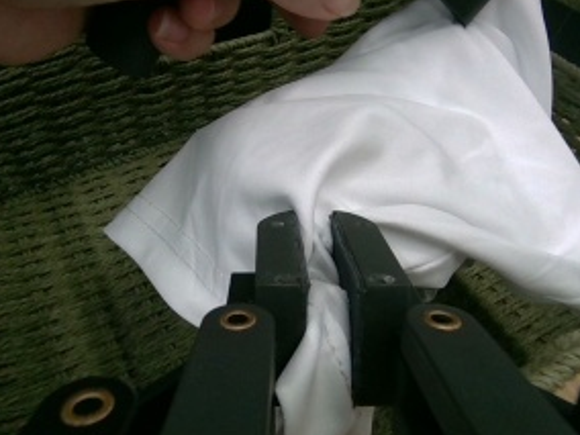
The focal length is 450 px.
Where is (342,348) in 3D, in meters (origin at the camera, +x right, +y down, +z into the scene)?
(0.009, 0.024, 0.080)

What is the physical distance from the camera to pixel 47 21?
0.127 m

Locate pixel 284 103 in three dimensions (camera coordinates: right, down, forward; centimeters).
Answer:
(-0.2, -3.8, 15.0)

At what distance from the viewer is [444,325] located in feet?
0.231

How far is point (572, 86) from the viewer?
28.9 centimetres

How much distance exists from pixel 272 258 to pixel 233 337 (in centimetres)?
2.2

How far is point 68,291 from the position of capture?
0.249m

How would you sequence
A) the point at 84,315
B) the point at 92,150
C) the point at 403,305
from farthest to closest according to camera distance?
the point at 92,150 → the point at 84,315 → the point at 403,305

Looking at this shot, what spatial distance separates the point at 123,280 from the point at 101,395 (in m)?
0.211

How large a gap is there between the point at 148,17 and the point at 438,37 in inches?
4.22

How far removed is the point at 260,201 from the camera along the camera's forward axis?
0.115m

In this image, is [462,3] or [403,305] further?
[462,3]

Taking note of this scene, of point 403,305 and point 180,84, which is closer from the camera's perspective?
point 403,305

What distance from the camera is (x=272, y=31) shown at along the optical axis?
0.305 metres

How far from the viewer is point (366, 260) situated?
0.273 ft

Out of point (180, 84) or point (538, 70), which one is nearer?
point (538, 70)

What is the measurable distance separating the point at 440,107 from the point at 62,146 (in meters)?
0.237

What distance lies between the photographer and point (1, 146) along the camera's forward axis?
0.862 ft

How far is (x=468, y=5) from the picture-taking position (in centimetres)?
17.0

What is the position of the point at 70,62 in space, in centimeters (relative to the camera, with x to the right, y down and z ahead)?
(-12.7, -9.0, 25.2)

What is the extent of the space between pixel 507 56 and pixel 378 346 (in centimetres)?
14.8

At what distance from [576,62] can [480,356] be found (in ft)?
4.840

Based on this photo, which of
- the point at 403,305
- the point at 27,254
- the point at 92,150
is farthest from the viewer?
the point at 92,150
